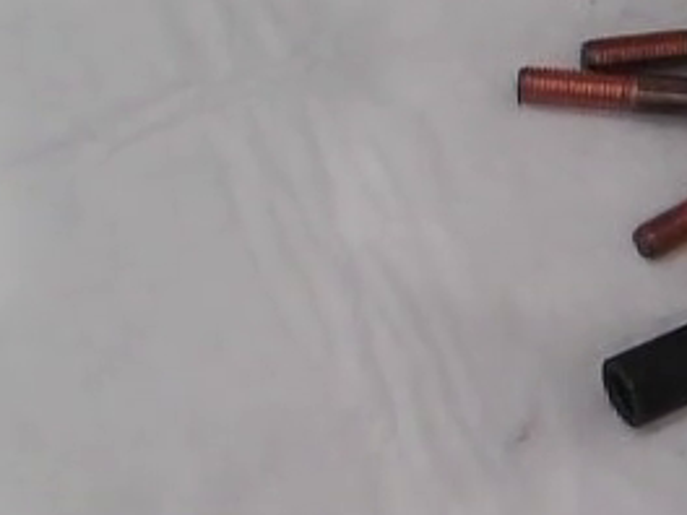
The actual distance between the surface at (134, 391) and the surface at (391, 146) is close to 84mm.
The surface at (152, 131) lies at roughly 307mm from the camera.
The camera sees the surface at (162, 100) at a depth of 309mm.
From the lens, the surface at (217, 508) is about 281mm away.
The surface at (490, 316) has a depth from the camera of 297mm.
